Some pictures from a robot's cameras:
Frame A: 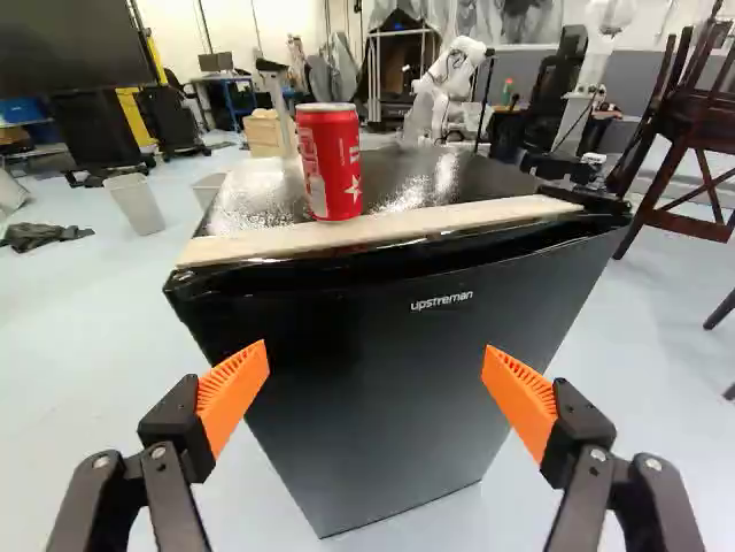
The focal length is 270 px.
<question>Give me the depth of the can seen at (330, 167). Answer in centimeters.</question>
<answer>25.6 centimeters</answer>
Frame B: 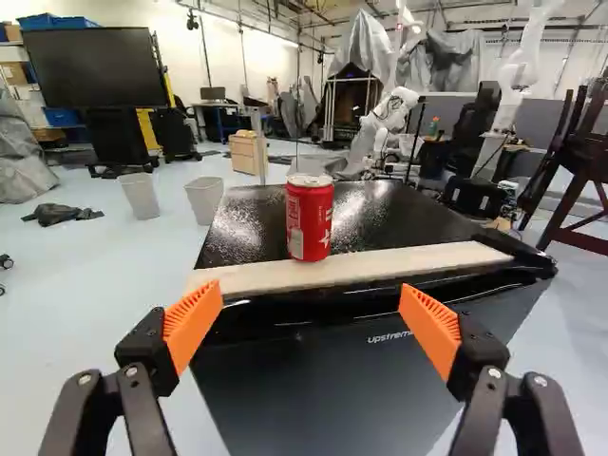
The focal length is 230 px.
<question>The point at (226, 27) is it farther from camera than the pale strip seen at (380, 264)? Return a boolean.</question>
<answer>true</answer>
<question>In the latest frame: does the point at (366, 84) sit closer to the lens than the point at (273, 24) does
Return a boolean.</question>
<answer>true</answer>
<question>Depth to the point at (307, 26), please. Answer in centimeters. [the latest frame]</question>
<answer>704.9 centimeters</answer>
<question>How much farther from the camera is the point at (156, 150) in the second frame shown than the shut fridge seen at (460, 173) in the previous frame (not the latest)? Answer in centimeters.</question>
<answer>400.1 centimeters</answer>
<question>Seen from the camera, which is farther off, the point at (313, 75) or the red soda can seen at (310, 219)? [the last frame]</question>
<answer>the point at (313, 75)</answer>
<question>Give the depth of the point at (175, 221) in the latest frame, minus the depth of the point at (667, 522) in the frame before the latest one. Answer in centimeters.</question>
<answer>206.1 centimeters</answer>
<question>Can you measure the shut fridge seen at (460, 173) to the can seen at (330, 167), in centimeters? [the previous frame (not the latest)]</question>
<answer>26.6 centimeters</answer>
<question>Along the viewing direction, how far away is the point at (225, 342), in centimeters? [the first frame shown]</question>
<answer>25.0 centimeters</answer>
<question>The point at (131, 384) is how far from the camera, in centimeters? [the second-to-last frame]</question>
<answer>102.4 centimeters</answer>
